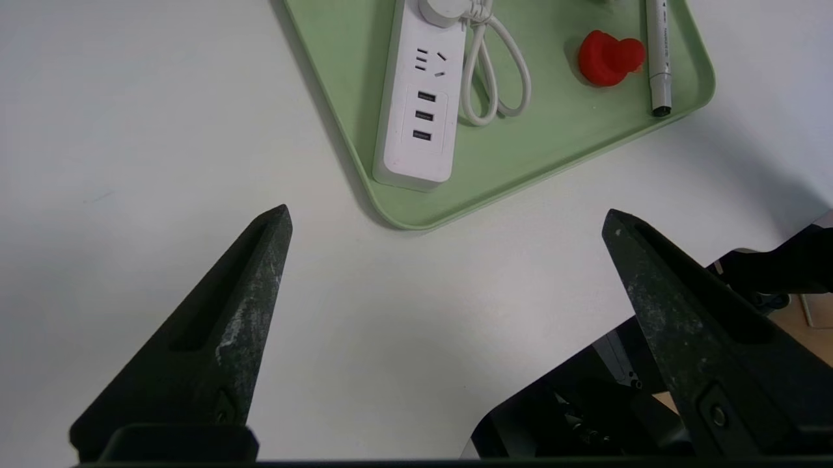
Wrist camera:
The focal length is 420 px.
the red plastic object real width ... 50 mm
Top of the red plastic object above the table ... 44 mm
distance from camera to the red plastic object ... 352 mm
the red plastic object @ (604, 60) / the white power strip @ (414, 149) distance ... 200 mm
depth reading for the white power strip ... 275 mm
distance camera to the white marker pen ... 383 mm
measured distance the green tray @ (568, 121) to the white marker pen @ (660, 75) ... 110 mm
